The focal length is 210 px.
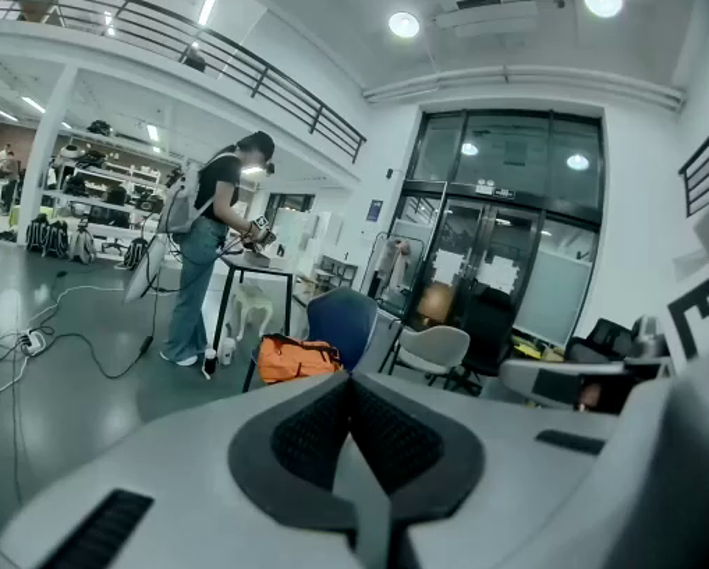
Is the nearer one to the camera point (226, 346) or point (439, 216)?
point (226, 346)

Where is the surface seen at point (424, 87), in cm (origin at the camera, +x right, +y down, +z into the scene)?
(146.3, -395.0, 315.1)

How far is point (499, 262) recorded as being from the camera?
9.532ft

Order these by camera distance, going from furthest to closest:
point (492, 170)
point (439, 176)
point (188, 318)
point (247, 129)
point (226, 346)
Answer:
1. point (439, 176)
2. point (492, 170)
3. point (247, 129)
4. point (226, 346)
5. point (188, 318)

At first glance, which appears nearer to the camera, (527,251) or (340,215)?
(527,251)

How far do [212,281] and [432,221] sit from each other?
12.494 feet

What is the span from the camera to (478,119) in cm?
310.1

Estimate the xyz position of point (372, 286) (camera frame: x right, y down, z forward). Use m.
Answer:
(0.376, 0.046, 4.365)

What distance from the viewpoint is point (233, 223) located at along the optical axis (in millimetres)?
1032

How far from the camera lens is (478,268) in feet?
10.16

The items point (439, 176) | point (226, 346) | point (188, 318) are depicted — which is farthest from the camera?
point (439, 176)

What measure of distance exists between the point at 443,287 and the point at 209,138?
17.616ft

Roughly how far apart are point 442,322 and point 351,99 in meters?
5.02

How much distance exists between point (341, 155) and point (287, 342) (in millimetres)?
4344

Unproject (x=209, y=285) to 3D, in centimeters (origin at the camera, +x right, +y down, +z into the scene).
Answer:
(-201.6, 3.2, 258.0)

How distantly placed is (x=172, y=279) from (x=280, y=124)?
9.349 feet

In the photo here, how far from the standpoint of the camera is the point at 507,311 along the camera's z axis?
1.96m

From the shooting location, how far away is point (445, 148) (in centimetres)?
356.3

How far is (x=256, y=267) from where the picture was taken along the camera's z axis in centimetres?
138.6

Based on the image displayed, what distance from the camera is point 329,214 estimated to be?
4360mm

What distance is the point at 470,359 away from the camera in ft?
5.88

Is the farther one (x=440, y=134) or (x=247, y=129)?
(x=440, y=134)

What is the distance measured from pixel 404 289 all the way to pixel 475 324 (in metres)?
1.85
